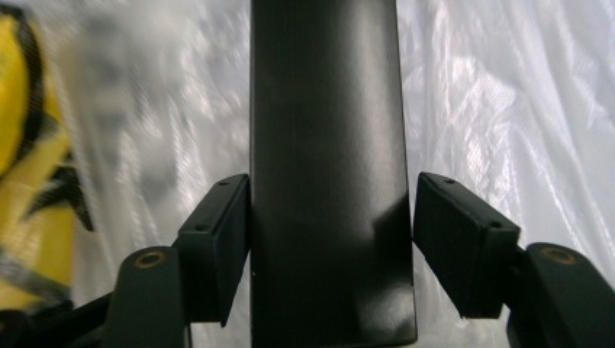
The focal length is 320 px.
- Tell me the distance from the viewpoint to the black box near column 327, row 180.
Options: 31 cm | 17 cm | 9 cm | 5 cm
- 9 cm
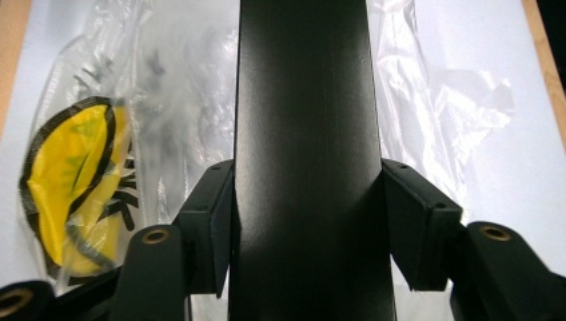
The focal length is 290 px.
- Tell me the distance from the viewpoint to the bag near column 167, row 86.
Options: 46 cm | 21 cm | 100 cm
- 21 cm
